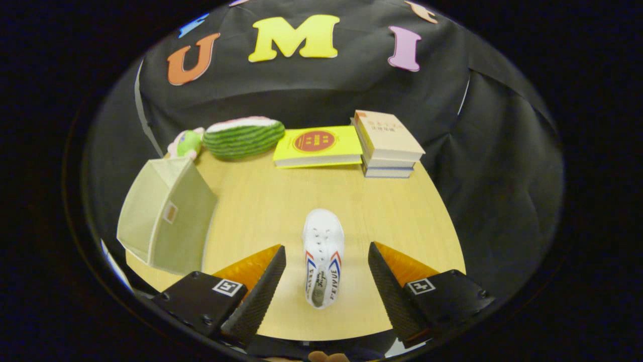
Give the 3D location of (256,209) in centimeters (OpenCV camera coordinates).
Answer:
(-17.9, 6.5, 39.5)

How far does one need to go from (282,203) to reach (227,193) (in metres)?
0.176

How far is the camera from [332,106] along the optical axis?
0.670m

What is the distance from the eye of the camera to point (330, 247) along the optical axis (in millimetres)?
291

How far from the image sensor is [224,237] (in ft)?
1.086

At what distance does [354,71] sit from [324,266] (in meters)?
0.794

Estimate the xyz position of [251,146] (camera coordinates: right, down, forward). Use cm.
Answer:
(-23.6, -15.0, 46.9)

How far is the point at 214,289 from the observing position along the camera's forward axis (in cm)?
5.6

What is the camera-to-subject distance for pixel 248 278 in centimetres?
8.4

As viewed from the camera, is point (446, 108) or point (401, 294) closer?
point (401, 294)

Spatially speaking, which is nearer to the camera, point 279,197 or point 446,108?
point 279,197

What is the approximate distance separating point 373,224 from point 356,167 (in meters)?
0.238

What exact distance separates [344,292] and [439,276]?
0.841ft

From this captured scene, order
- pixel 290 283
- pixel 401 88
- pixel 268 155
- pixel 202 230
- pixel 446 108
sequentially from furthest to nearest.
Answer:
pixel 446 108 → pixel 401 88 → pixel 268 155 → pixel 202 230 → pixel 290 283

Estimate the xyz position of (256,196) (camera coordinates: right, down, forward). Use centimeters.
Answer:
(-19.1, 2.9, 42.2)

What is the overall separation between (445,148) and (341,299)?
110.7 centimetres

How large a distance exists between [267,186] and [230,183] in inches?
4.96

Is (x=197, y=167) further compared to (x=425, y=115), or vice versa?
(x=425, y=115)

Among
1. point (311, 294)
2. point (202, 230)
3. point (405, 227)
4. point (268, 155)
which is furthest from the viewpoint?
point (268, 155)

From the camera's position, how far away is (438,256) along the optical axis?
31.6 centimetres

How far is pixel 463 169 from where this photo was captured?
73.4cm

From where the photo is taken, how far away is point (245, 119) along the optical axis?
1.489 ft

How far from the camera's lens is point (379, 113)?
0.597 m
